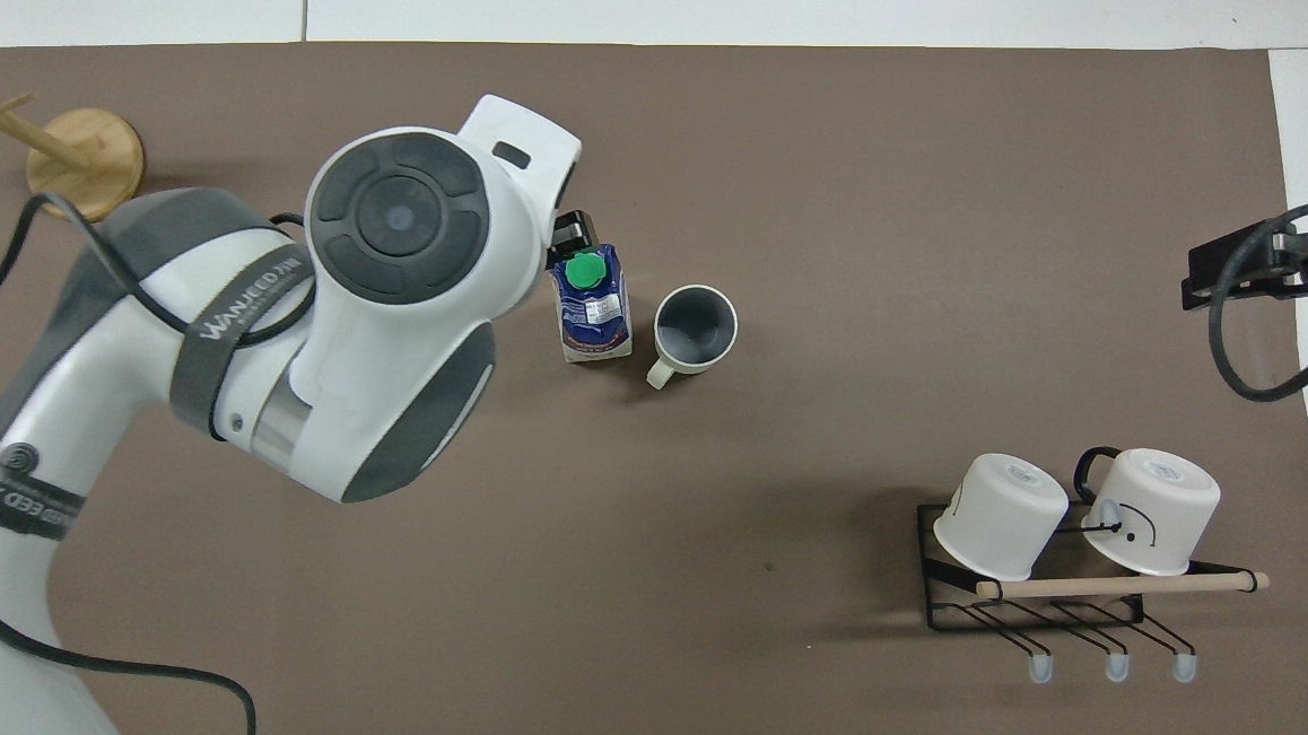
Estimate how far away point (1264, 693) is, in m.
0.815
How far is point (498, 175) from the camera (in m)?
0.326
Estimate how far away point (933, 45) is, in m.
0.902
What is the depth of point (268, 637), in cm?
81.5
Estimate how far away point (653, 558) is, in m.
0.838
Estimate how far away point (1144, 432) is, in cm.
84.7
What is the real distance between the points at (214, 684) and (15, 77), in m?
0.740
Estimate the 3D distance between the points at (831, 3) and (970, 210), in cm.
29.4
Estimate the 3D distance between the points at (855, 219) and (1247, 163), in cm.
45.2
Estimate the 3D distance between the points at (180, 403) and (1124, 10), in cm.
106.8
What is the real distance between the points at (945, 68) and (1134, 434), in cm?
46.1
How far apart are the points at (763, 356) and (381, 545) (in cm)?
46.5
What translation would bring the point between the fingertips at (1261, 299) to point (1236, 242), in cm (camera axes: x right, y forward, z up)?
-7.3, -7.2, 2.5
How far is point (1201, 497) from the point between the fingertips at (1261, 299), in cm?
26.1
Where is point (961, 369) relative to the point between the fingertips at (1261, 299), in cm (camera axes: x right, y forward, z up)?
-4.1, 35.0, -4.4
